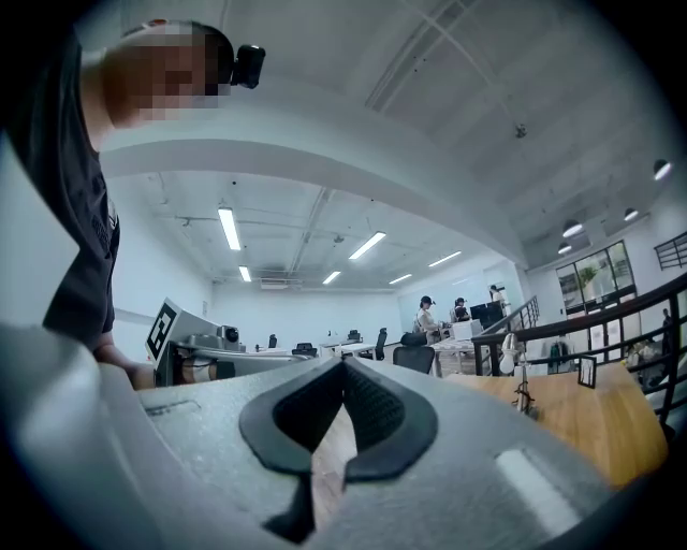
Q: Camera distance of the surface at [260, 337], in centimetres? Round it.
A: The depth is 479 centimetres.
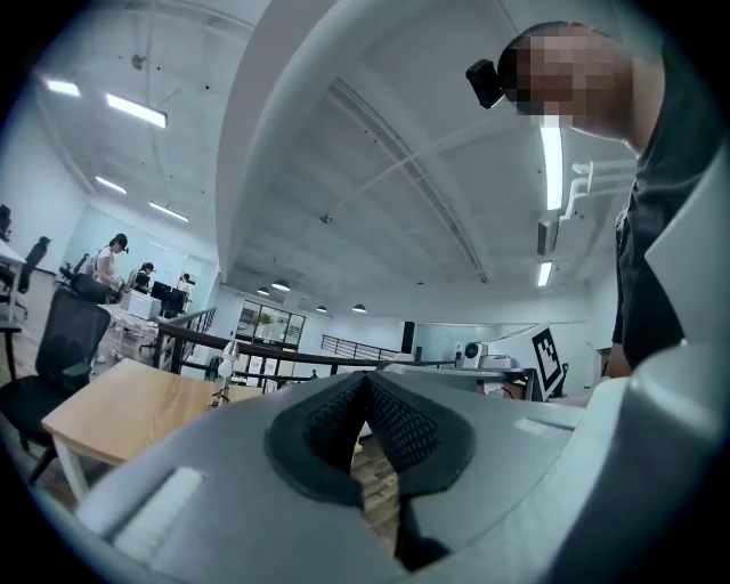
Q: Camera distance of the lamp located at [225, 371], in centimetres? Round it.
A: The depth is 47 centimetres.
